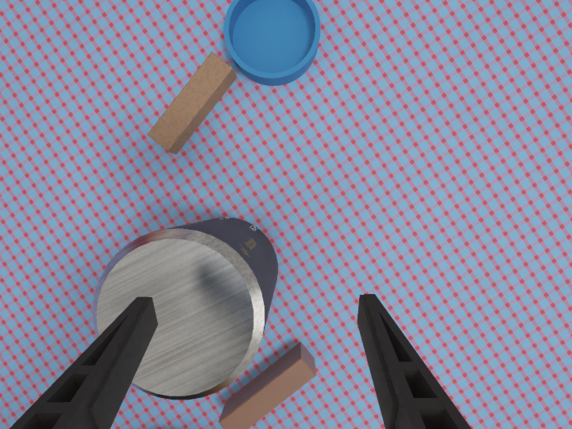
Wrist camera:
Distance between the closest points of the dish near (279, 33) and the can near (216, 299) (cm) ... 9.6
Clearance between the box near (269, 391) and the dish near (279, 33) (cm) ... 18.5
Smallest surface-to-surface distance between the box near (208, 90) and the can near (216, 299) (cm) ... 5.3
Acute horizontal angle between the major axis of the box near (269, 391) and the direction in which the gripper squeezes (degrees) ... 39
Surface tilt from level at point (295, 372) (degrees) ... 0
